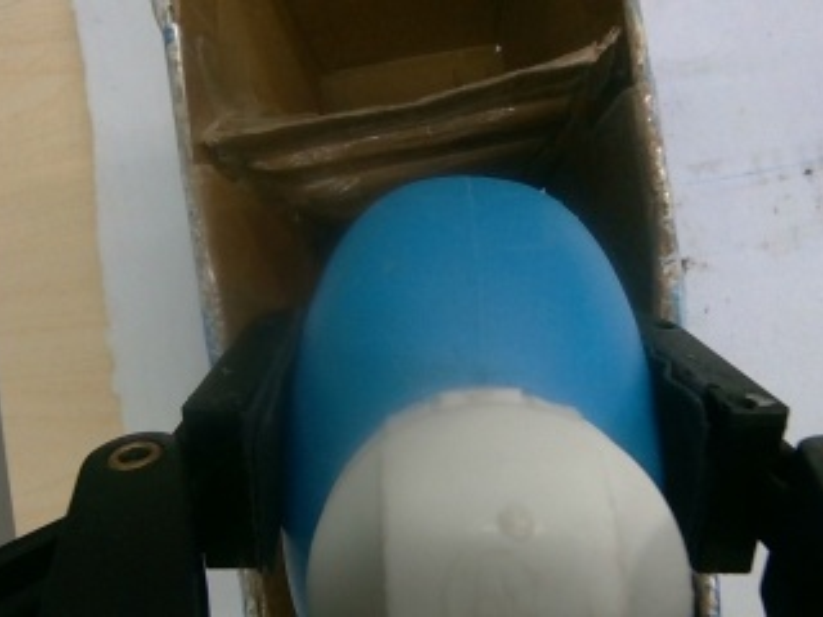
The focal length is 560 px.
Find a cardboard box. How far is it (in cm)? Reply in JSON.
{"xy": [345, 96], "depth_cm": 29.2}
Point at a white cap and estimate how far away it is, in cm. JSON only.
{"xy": [497, 518], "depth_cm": 5.2}
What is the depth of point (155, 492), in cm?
6.3
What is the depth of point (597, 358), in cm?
7.7
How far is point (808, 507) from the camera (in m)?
0.065
